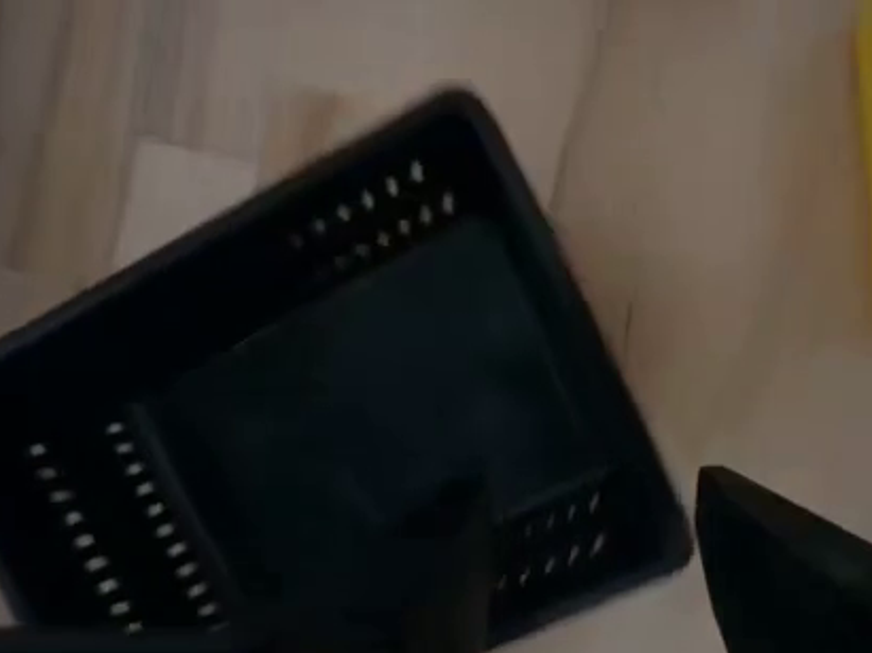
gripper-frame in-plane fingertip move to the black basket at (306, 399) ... Left: 85 mm, then down: 24 mm
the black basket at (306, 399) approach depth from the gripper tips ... 106 mm
